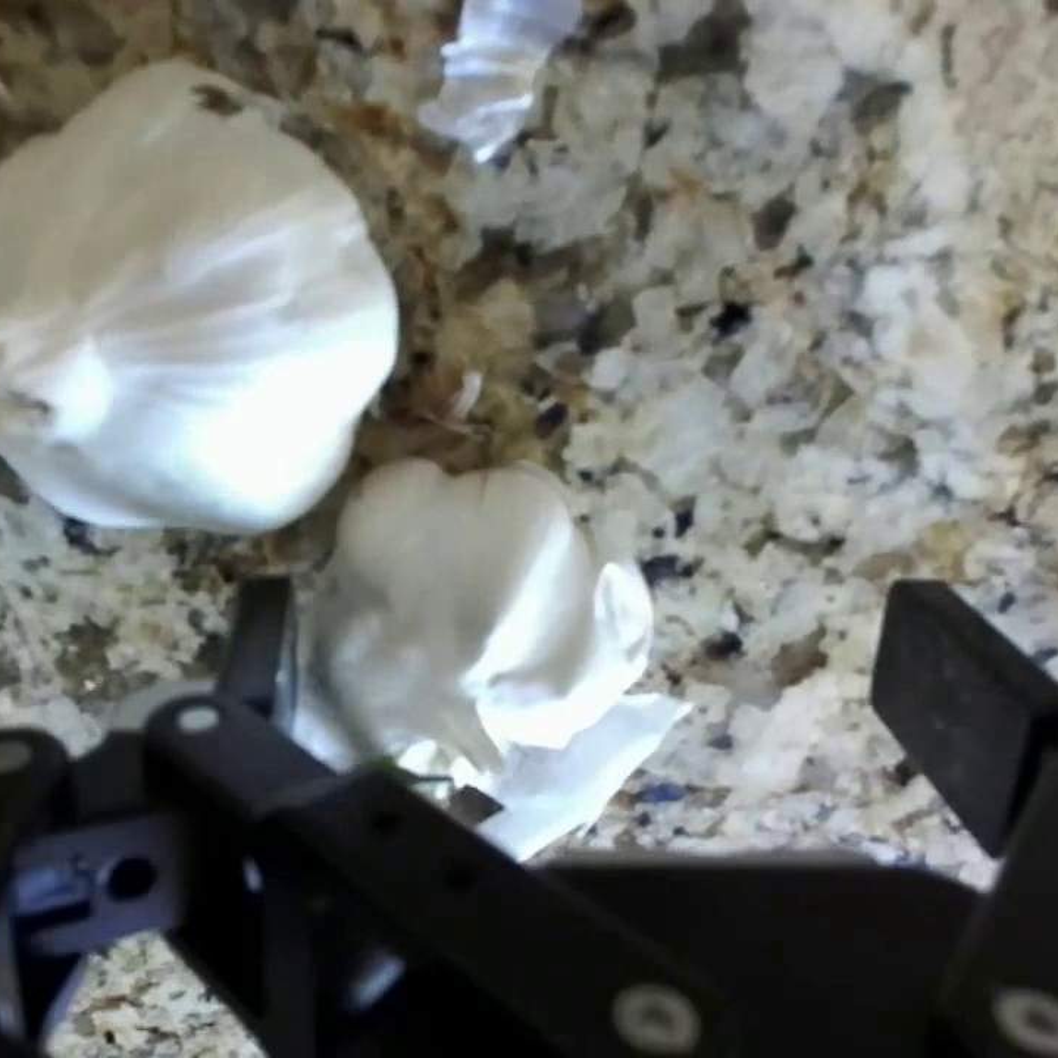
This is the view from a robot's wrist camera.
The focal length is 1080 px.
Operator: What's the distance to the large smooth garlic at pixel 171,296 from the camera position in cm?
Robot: 12.6
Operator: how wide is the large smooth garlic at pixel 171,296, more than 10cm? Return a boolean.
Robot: False
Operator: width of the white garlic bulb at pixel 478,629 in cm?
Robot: 4.7
